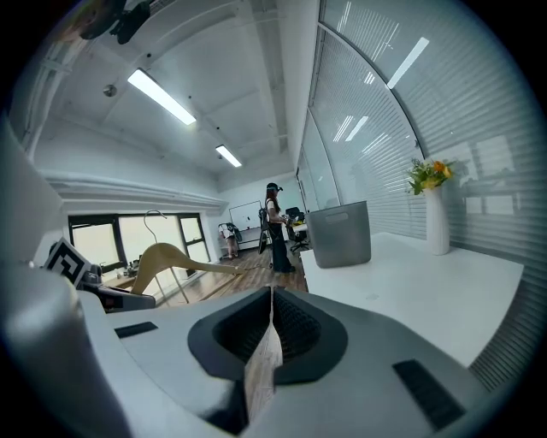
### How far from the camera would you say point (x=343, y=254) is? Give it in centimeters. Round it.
About 46 cm

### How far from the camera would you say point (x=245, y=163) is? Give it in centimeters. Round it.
About 481 cm

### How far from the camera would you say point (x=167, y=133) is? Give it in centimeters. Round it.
About 204 cm

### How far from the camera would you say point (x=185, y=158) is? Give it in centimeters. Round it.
About 318 cm

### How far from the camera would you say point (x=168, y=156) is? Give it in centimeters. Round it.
About 259 cm

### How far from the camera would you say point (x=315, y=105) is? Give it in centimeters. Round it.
About 123 cm

